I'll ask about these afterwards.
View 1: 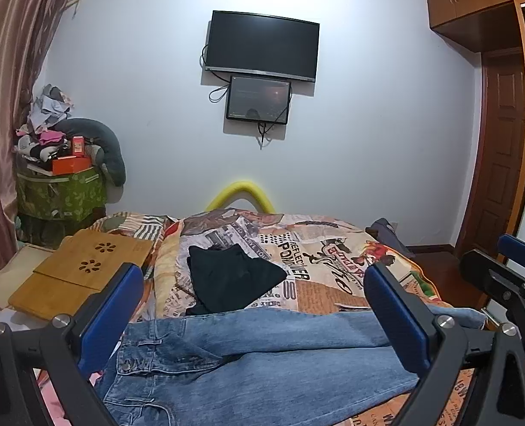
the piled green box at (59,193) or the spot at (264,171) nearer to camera the piled green box at (59,193)
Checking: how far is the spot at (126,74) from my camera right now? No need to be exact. 1.5 m
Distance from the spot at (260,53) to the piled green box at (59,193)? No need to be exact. 1.5 m
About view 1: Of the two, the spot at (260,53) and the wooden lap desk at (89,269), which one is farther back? the spot at (260,53)
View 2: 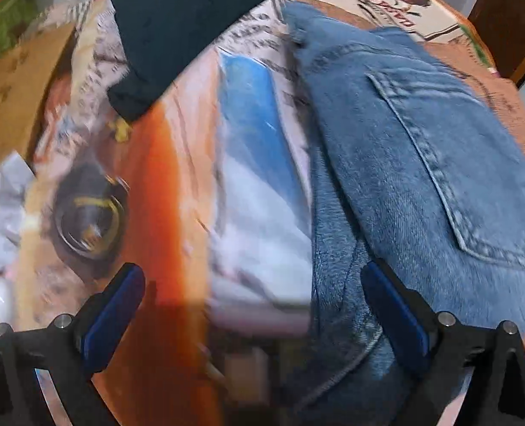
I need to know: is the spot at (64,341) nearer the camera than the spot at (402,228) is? yep
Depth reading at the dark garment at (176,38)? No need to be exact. 0.3 m
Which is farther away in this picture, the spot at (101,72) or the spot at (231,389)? the spot at (101,72)
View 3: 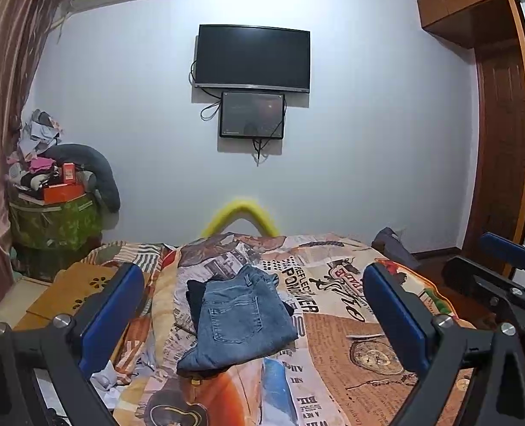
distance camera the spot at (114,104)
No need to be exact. 1.5 m
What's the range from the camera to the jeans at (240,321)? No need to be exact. 0.5 m
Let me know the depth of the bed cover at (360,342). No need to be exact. 0.5 m
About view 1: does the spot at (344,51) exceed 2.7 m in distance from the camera nope
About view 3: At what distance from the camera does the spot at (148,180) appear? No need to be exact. 1.6 m
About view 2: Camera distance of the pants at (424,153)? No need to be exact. 0.1 m
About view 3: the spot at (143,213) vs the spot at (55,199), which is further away the spot at (143,213)
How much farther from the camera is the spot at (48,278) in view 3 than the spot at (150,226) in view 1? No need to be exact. 0.2 m
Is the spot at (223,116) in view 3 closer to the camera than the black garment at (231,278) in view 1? nope
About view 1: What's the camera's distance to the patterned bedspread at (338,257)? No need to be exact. 0.9 m
